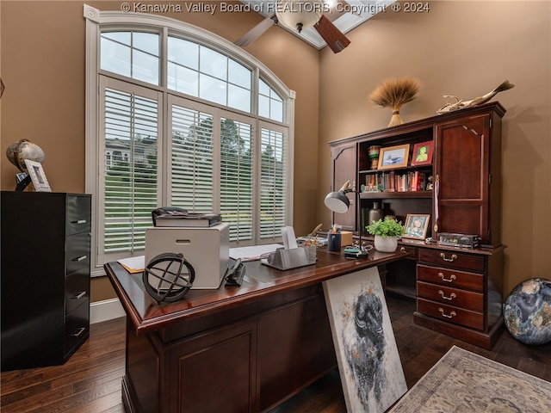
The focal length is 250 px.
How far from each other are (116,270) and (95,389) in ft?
3.18

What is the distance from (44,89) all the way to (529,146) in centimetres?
464

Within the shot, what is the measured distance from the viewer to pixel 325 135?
4.52 metres

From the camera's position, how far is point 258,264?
1.51 m

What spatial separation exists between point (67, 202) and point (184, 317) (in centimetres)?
171

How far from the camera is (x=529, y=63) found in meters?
2.49

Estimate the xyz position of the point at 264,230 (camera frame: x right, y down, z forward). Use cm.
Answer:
(-17, 37, 392)

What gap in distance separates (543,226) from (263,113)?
354 cm

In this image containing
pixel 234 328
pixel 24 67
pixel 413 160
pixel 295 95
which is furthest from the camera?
pixel 295 95

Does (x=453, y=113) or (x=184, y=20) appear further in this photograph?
(x=184, y=20)

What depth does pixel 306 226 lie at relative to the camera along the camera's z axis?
450cm

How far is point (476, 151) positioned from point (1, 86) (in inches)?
162

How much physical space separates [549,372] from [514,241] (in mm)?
1183

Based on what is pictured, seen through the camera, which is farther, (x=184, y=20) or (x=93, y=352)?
(x=184, y=20)

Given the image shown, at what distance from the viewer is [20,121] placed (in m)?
2.20

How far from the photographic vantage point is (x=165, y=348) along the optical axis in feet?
3.11

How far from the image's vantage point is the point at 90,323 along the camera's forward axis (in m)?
2.52

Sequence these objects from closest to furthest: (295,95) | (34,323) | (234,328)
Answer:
(234,328) → (34,323) → (295,95)

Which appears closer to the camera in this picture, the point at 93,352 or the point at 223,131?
the point at 93,352

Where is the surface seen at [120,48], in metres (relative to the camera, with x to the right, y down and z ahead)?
(-1.67, -1.71, 2.72)

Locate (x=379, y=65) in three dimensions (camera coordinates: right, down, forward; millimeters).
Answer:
(1519, -2061, 3686)

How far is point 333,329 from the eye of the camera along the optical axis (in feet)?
4.68

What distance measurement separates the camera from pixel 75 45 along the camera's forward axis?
96.0 inches
